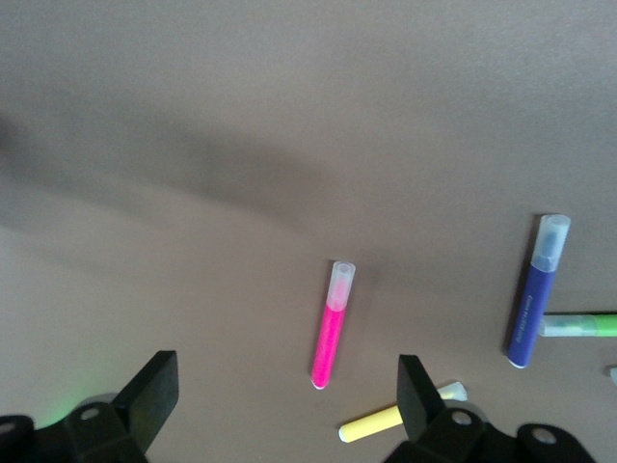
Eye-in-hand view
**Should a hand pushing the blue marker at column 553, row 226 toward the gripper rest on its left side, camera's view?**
No

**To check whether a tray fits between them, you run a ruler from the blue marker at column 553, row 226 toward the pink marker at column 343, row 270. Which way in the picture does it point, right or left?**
Left

